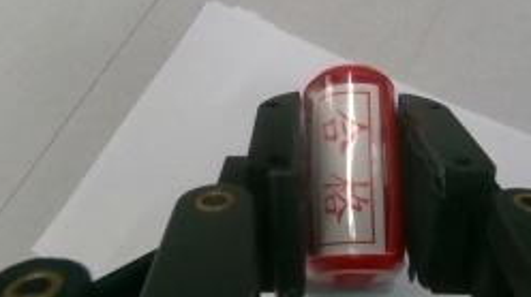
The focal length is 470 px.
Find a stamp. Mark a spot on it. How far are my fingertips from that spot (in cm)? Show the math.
Where the fingertips would meet: at (337, 157), depth ≈ 10.8 cm
Stamp: at (352, 178), depth ≈ 10.2 cm
Ahead = object depth - fingertip depth = 10.2 - 10.8 = -0.6 cm
Right of the fingertips ≈ 0.3 cm
Down from the fingertips ≈ 0.5 cm
Straight-line distance = sqrt(ahead^2 + right^2 + down^2) = sqrt((-0.6)^2 + 0.3^2 + 0.5^2) = 0.8 cm
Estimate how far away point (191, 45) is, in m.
0.16
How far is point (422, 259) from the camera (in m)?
0.09
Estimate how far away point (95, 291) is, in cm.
6.6
